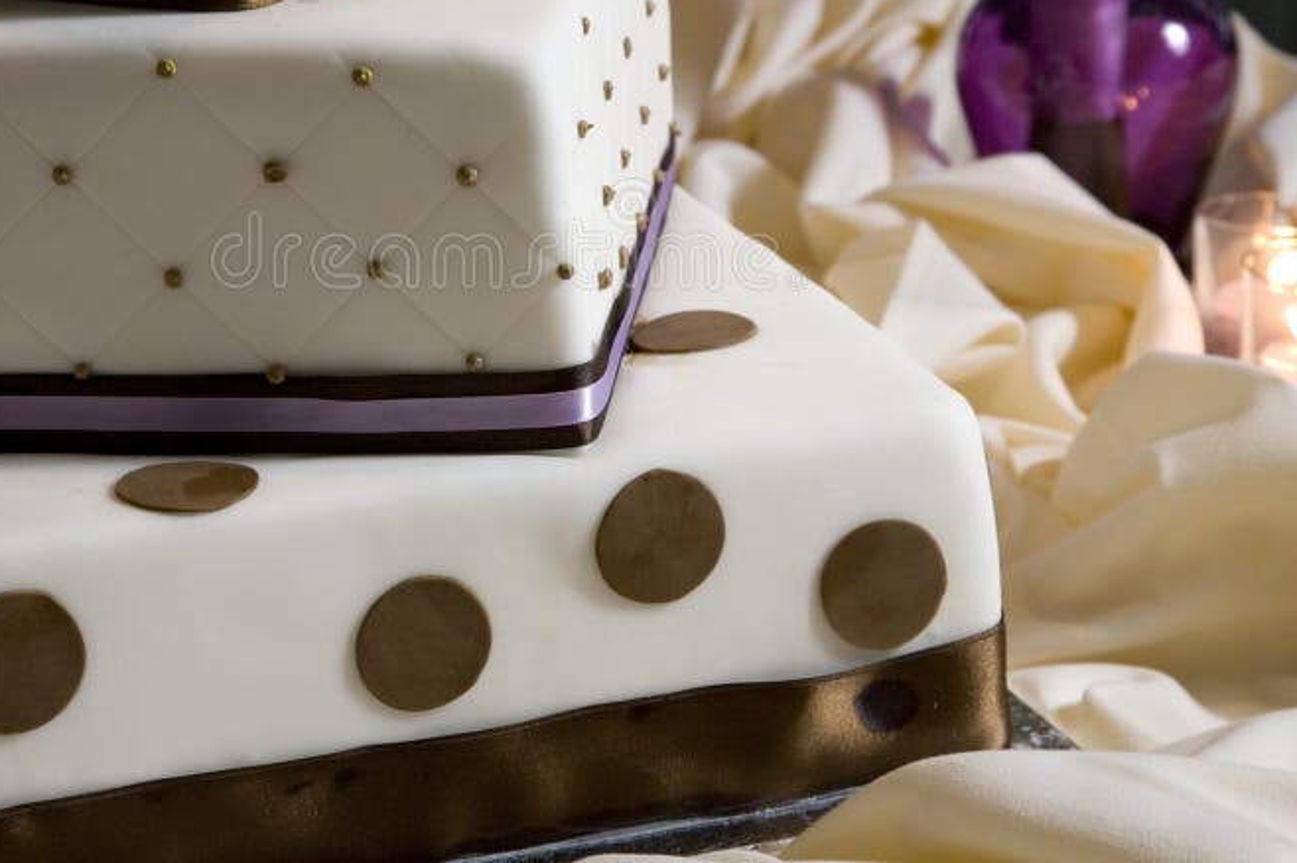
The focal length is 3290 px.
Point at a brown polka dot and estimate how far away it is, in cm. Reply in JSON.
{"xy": [12, 663], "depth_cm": 76.5}
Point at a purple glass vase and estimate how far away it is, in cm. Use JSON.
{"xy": [1100, 34], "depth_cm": 113.5}
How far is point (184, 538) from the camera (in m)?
0.768
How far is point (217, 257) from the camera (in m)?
0.791
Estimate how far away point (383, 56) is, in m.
0.771
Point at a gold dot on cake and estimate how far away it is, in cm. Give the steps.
Location: (188, 487)
Edge pixels: (115, 491), (257, 483)
Apparent size = sqrt((257 - 115)**2 + (491 - 483)**2) = 142 px
Real size ~ 3.4 cm
Distance from the camera = focal length * real size / apparent size = 3290 * 3.4 / 142 = 78.8 cm
